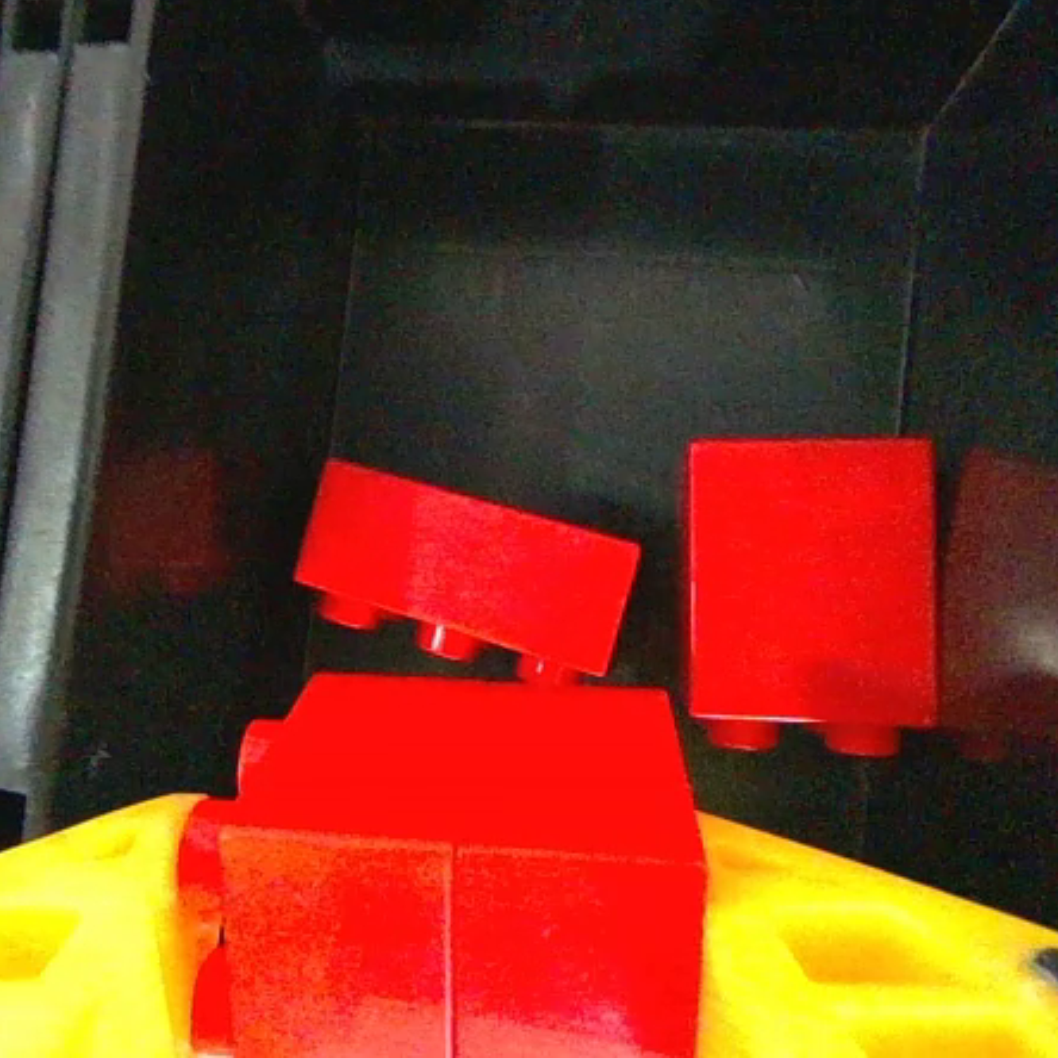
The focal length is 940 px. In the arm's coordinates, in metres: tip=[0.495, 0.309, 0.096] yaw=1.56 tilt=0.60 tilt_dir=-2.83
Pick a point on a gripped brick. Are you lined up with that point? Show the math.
Gripped brick: at (465, 868)
Spot straight below the gripper: (432, 856)
Error right in the picture ≈ 0.008 m
Error up in the picture ≈ 0.006 m
Picture right, in the arm's axes = (cos(yaw), sin(yaw)) = (cos(1.56), sin(1.56)) = (0.011, 1.000)
Picture up, in the arm's axes = (-sin(yaw), cos(yaw)) = (-1.000, 0.011)
Move = error right * picture right + error up * picture up = 0.008 * (0.011, 1.000) + 0.006 * (-1.000, 0.011) = (-0.006, 0.008) m
Target = tip + move = (0.495, 0.309) + (-0.006, 0.008) = (0.489, 0.317) m
Distance to move = sqrt((-0.006)^2 + 0.008^2) = 0.010 m
Lined up (within 0.02 m)? 0.010 < 0.02, so yes
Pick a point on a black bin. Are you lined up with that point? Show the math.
Black bin: at (620, 275)
Spot straight below the gripper: (432, 856)
Error right in the picture ≈ 0.019 m
Error up in the picture ≈ 0.084 m
Picture right, in the arm's axes = (cos(yaw), sin(yaw)) = (cos(1.56), sin(1.56)) = (0.011, 1.000)
Picture up, in the arm's axes = (-sin(yaw), cos(yaw)) = (-1.000, 0.011)
Move = error right * picture right + error up * picture up = 0.019 * (0.011, 1.000) + 0.084 * (-1.000, 0.011) = (-0.084, 0.020) m
Target = tip + move = (0.495, 0.309) + (-0.084, 0.020) = (0.411, 0.329) m
Distance to move = sqrt((-0.084)^2 + 0.020^2) = 0.086 m
Lined up (within 0.02 m)? 0.086 >= 0.02, so no
